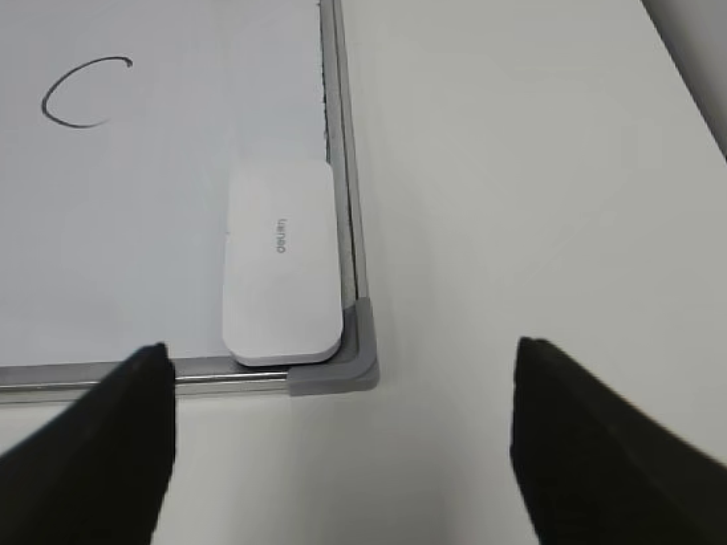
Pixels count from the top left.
* **the white table at (518,154) distance from lens (millimeters):** 441
* **measured distance the white table at (518,154) to the spot at (531,397) (millimeters):** 355
* **est. distance the spot at (482,214) to the spot at (16,196) (millimeters):** 291
* **depth of the spot at (482,214) (millimeters):** 411
